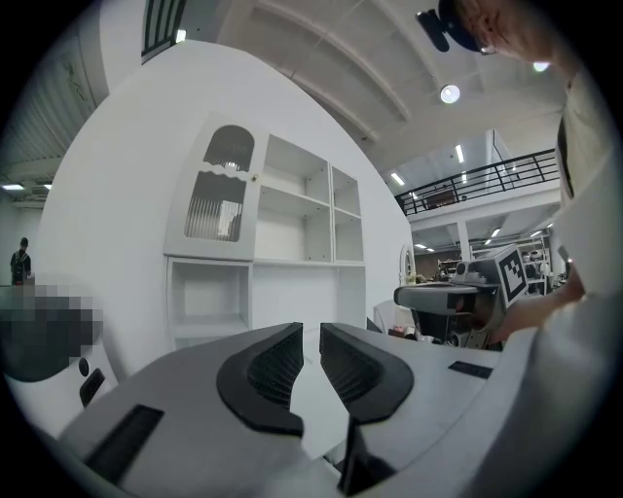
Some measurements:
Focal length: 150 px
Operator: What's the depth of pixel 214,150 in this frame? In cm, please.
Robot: 45.2 centimetres
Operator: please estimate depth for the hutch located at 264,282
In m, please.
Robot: 0.773 metres
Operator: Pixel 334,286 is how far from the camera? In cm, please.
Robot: 107.3 centimetres
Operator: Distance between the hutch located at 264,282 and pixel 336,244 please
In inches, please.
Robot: 24.2 inches
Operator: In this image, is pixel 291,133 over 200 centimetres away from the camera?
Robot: no
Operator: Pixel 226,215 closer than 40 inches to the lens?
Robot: yes
